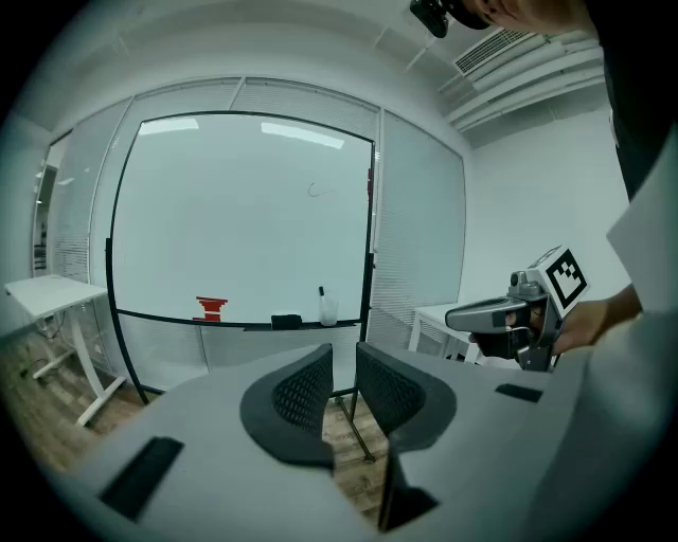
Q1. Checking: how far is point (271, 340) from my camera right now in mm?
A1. approx. 864 millimeters

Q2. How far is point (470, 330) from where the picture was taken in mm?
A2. approx. 157 millimeters

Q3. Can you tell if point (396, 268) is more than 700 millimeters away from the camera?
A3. yes

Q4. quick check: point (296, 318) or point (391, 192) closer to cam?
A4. point (296, 318)

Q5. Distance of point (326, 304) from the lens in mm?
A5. approx. 647 millimeters

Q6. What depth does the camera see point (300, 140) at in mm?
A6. approx. 559 millimeters

